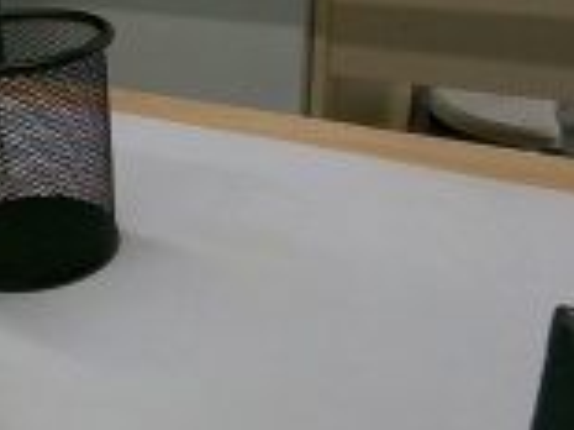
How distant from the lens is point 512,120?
1.991m

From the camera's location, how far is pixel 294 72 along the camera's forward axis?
1.602 m

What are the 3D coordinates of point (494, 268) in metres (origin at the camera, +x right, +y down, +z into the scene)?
(0.082, 0.023, 0.357)

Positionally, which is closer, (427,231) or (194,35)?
(427,231)

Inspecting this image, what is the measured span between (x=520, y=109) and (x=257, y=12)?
2.474ft

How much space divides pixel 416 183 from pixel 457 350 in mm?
147

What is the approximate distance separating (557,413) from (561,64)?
144.1 centimetres

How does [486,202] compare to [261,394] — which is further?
[486,202]

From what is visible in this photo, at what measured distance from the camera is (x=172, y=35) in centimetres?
166.7

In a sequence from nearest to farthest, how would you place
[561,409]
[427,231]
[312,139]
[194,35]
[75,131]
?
1. [561,409]
2. [75,131]
3. [427,231]
4. [312,139]
5. [194,35]

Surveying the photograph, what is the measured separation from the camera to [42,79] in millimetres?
290

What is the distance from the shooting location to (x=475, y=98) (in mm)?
2036

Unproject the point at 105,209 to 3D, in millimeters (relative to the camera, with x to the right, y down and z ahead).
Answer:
(-78, -3, 342)

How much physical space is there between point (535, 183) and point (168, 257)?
0.226 meters

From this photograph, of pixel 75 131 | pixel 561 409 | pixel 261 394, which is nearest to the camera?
pixel 561 409

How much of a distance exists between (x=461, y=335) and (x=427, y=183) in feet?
0.447

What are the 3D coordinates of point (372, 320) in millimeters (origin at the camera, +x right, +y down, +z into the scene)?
(31, 40, 318)

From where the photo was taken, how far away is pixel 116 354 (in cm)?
28.9

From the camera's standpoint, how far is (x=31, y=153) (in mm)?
300

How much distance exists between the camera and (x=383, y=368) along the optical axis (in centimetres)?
29.1

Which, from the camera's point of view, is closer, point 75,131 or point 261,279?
point 75,131

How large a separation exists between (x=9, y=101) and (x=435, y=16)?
4.244 ft

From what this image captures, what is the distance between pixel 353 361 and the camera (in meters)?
0.293
